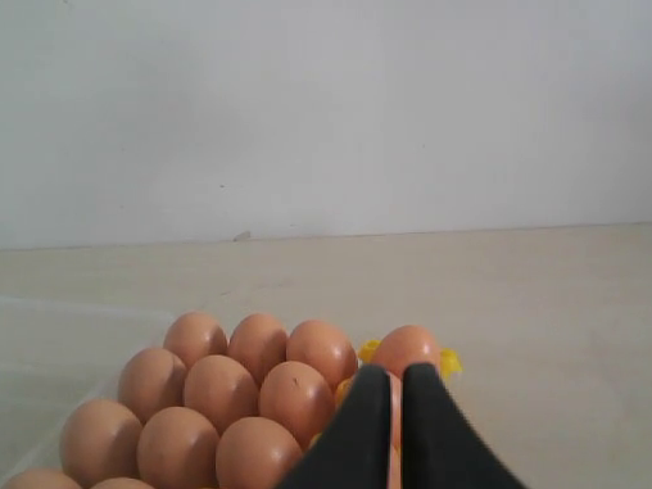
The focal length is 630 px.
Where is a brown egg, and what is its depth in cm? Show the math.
Location: (100, 433)
Opposite edges: (61, 440), (135, 448)
Size in the image = sqrt((135 - 61)^2 + (448 - 440)^2) = 74 px
Physical size ≈ 3.7 cm
Depth = focal length * physical size / size in the image = 630 * 3.7 / 74 = 31.5 cm
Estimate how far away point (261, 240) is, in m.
0.703
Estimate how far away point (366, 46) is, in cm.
60.0
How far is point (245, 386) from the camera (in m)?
0.365
